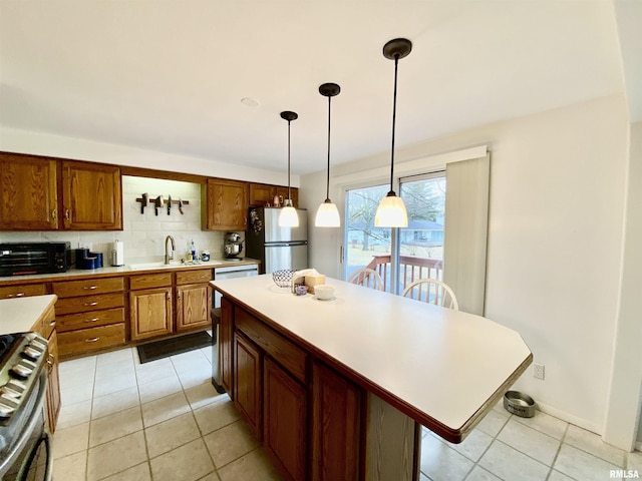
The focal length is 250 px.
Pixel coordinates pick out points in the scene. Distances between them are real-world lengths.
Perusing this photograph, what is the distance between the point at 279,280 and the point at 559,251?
2113mm

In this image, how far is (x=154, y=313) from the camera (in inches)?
117

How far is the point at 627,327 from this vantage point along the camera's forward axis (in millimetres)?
1573

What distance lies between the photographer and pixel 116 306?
9.05 ft

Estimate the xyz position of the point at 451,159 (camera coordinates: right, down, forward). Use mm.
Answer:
(1211, -747, 2354)

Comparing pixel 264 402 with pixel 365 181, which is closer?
pixel 264 402

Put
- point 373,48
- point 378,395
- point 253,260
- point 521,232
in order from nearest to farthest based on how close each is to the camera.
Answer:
point 378,395 < point 373,48 < point 521,232 < point 253,260

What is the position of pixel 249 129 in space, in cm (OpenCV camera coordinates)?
(-67, -104, 239)

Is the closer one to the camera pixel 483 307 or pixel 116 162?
pixel 483 307

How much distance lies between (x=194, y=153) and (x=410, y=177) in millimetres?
2670

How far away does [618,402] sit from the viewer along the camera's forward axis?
63.7 inches

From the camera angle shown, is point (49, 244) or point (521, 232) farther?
point (49, 244)

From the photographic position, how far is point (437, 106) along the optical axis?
74.9 inches

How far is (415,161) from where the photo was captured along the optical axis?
105 inches

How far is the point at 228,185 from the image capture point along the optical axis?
3711 mm

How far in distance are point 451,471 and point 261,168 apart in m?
3.90

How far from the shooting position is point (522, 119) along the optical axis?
201cm

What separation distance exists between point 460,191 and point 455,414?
2.09m

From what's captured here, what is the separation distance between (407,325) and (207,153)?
3086 millimetres

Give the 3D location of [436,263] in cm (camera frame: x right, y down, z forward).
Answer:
(124, 24, 272)

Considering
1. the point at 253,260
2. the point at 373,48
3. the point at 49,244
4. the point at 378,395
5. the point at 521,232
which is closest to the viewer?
the point at 378,395

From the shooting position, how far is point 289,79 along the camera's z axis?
1571 mm

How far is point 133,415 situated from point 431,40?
9.94ft
